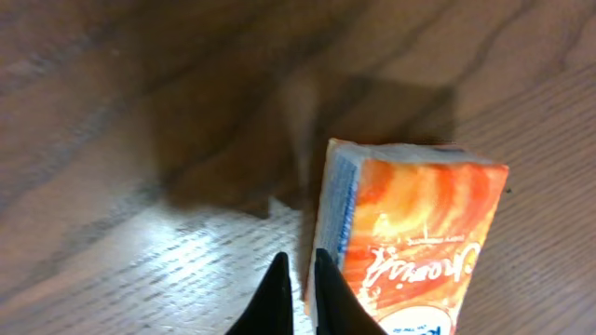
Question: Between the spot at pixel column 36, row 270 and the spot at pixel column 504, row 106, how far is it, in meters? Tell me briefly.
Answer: Straight line: 0.177 m.

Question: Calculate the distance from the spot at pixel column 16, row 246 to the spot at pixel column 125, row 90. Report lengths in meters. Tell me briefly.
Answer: 0.061 m

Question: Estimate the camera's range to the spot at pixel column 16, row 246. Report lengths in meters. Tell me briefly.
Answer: The camera is 0.094 m from the spot at pixel column 16, row 246.

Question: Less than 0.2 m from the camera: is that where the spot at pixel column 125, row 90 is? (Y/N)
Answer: Y.

